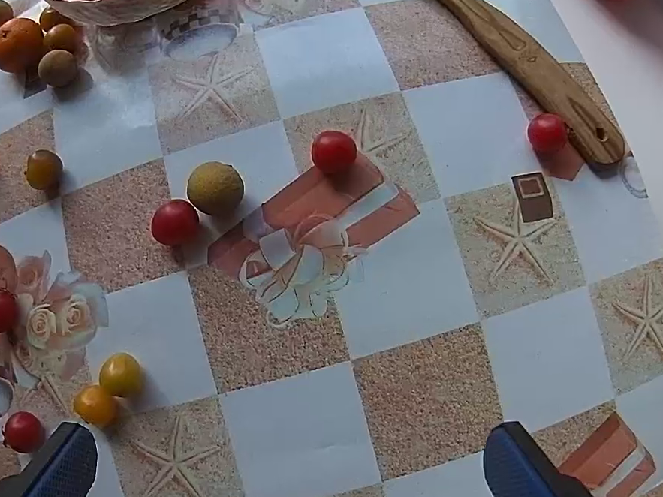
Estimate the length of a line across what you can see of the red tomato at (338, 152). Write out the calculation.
Real span ≈ 2.2 cm
Endpoints: (311, 152), (357, 152)
Span in the image = 357 − 311 = 46 px
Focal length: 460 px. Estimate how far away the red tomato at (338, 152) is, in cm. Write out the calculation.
Depth = focal length × real span / span in the image = 460 × 2.2 / 46 = 22.0 cm
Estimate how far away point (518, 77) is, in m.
0.212
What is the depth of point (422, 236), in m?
0.218
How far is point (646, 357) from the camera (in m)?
0.194
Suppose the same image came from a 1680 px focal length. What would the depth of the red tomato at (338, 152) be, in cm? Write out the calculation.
Depth = focal length × real span / span in the image = 1680 × 2.2 / 46 = 80.3 cm
